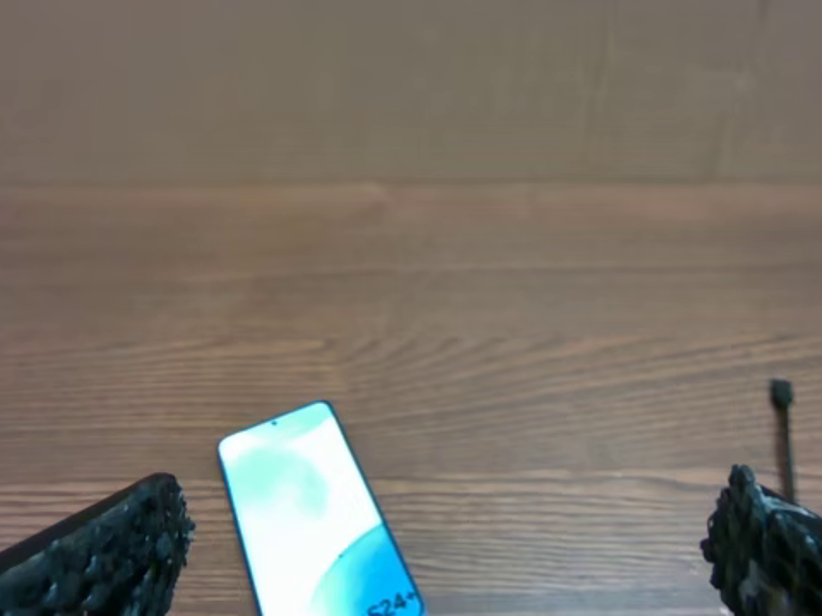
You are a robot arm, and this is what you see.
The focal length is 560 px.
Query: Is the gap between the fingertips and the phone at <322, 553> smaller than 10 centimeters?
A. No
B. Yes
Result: A
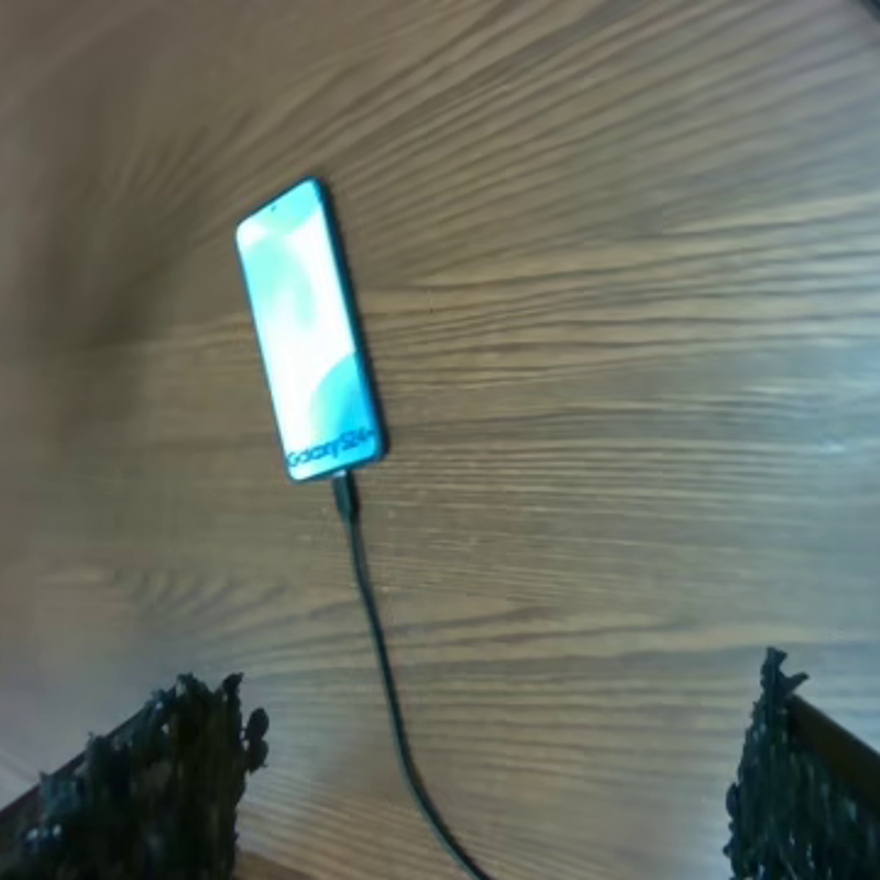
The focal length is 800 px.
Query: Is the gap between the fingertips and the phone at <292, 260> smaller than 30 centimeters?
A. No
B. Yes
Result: A
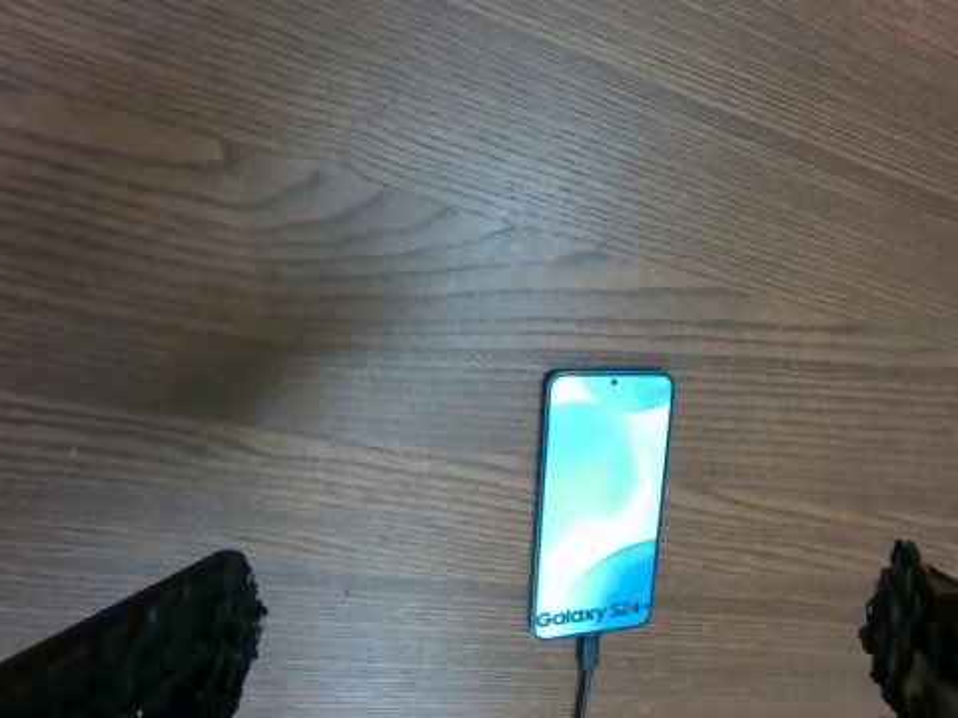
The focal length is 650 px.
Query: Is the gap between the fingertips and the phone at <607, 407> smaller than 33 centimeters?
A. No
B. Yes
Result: B
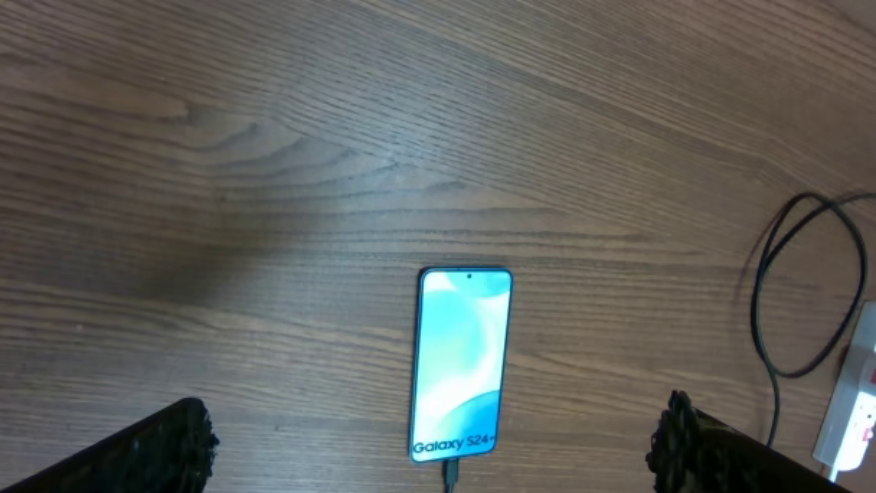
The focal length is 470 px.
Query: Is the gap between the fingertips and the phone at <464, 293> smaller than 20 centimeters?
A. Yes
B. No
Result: B
